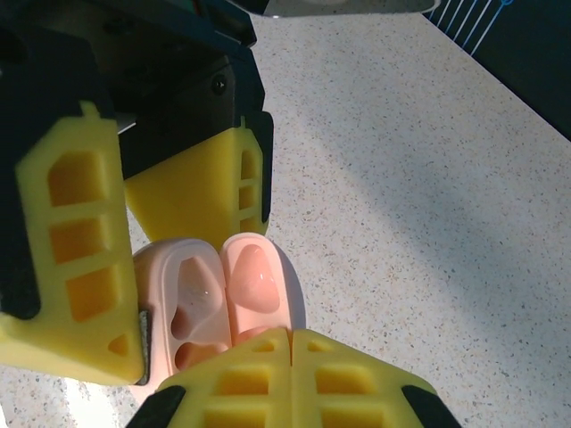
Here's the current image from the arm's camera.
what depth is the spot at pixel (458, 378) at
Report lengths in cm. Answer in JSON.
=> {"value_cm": 33.7}
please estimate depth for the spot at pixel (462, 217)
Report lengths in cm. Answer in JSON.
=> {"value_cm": 40.7}
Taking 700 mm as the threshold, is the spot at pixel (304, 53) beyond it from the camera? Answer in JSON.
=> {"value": false}
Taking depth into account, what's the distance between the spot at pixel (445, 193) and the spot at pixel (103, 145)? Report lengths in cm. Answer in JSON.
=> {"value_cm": 41.9}
